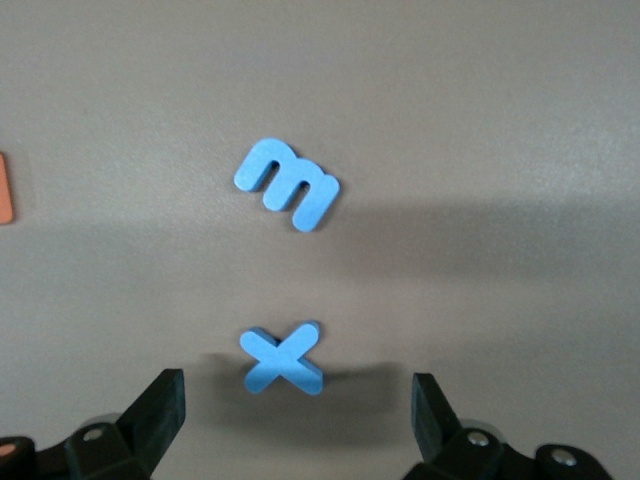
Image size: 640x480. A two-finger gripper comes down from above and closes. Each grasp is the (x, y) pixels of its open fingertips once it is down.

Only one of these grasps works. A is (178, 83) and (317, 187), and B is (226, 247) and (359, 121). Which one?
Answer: B

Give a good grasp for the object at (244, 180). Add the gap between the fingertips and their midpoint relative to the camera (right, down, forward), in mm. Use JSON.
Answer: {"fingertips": [[256, 231], [322, 134]], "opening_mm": 46, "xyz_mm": [-14, -24, 154]}

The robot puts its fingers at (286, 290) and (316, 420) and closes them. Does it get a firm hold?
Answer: Yes

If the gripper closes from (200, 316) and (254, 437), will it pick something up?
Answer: No

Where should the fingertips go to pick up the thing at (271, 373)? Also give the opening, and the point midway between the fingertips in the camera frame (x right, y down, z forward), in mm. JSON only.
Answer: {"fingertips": [[221, 361], [348, 351]], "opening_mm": 53, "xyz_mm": [-16, 46, 160]}

